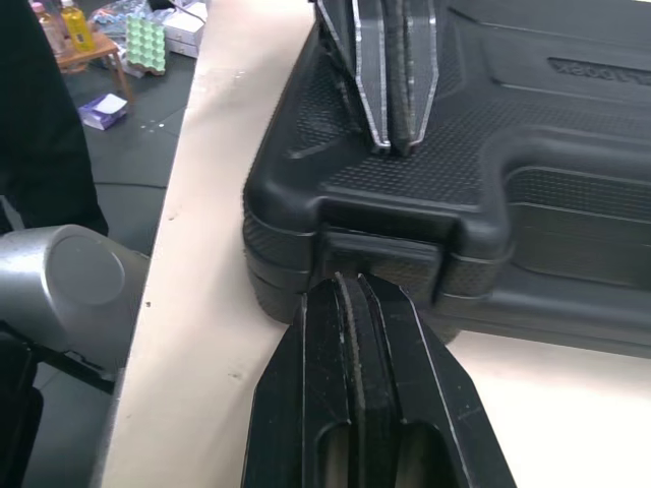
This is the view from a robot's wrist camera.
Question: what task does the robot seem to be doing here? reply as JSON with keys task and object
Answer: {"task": "working the front latch", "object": "black plastic case"}

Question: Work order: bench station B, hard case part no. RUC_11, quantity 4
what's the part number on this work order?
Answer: The part number is RUC_11.

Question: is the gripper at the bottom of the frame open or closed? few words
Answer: Looks closed

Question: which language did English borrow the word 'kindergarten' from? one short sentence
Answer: English borrowed it from German.

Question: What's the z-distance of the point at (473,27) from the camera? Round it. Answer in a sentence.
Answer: Its depth is about 16 centimetres.

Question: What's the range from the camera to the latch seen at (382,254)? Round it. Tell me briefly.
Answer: About 10 centimetres from the camera.

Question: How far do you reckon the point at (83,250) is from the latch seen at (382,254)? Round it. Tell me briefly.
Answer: ~28 centimetres

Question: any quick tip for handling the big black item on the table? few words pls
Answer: Hold it steady, don't force it

